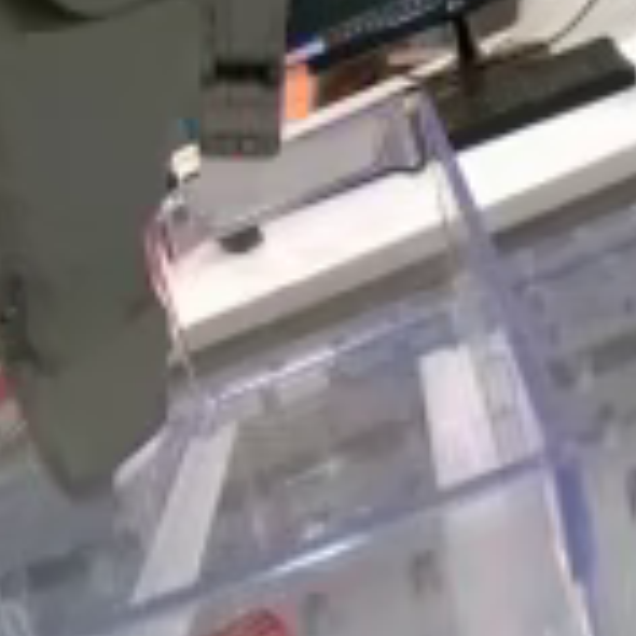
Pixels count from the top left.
[request] Estimate the real-world distance between the point at (568,245) and the point at (633,45). Roughly is fine.
[reply] roughly 61 centimeters
[request] The point at (552,13) — depth? Roughly is fine.
[reply] roughly 107 centimeters
[request] depth check: the point at (212,212) vs the point at (552,67), which is farther
[reply] the point at (552,67)
[request] The point at (568,245) is less than 10 centimeters from camera, true? Answer yes or no.
[reply] no
[request] how far is it the point at (212,212) to the point at (552,67)
Roughly is fine.
[reply] roughly 62 centimeters
[request] Which is closer to where the photo was taken from, the point at (606,2) or the point at (633,45)?
[reply] the point at (633,45)
[request] If I'm looking through this camera, how far away is the point at (498,126)? Roughly is fine.
[reply] roughly 71 centimeters
